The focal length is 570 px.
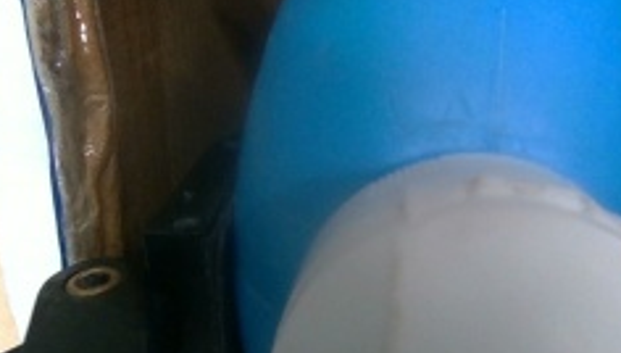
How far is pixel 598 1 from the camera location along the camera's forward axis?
6.9 centimetres

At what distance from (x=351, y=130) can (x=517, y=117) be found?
2.0 cm

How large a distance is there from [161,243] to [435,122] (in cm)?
3.8

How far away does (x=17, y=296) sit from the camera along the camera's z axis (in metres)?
0.289

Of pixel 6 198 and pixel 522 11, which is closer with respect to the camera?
pixel 522 11

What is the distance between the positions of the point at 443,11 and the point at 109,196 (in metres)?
0.048

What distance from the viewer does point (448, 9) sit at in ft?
0.221

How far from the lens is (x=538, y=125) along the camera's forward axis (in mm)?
67

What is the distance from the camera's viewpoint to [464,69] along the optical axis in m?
0.067

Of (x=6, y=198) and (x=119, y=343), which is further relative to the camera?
(x=6, y=198)

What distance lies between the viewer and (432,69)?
2.65 inches

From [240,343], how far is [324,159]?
3.2 cm

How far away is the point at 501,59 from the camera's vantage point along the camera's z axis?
6.7 cm

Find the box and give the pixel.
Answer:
(156, 40)

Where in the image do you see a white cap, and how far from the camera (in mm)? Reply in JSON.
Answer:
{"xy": [490, 330], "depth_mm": 50}

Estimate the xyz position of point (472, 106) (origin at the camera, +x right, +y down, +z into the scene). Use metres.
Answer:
(0.020, -0.008, 0.067)

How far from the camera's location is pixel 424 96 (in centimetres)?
6.8

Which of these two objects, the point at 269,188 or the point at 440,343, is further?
the point at 269,188

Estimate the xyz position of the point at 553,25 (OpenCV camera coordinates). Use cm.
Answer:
(3.0, -1.9, 6.7)
